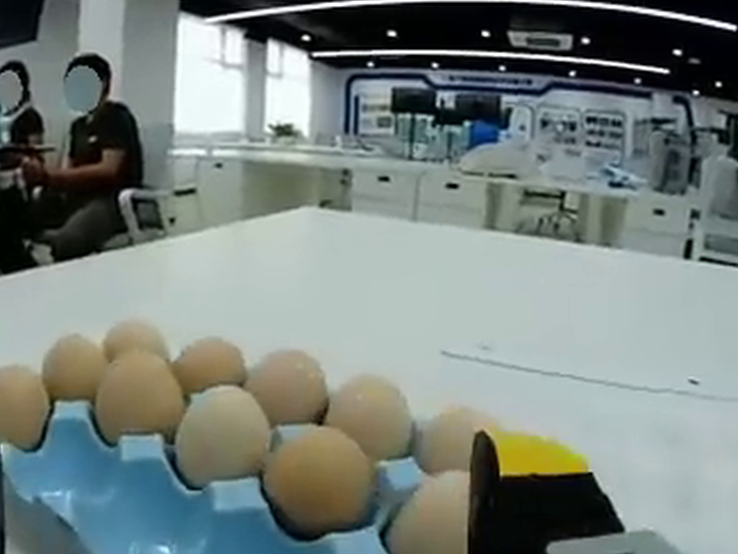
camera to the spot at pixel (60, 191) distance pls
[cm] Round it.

166 cm.

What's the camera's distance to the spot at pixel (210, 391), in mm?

186 mm.

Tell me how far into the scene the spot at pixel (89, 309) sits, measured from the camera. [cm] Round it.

39 cm.

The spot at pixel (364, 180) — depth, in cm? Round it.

273 cm.

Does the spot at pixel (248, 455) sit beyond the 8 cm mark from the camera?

Yes.

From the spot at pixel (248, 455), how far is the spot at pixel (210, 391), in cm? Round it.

3 cm.

